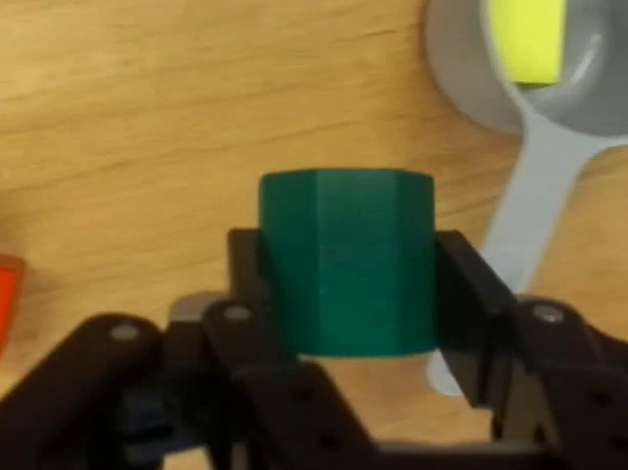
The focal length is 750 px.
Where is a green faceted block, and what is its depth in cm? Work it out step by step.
Pixel: (343, 217)
Edges: (346, 169), (348, 356)
Span in the image = √((348 - 346)² + (356 - 169)²) = 187 px
True span ≈ 3.7 cm
Distance from the camera = focal length · true span / span in the image = 750 · 3.7 / 187 = 14.8 cm
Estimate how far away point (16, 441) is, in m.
0.09
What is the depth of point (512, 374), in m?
0.12
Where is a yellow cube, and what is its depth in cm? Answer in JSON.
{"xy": [526, 1], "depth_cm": 24.6}
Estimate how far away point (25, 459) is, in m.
0.09
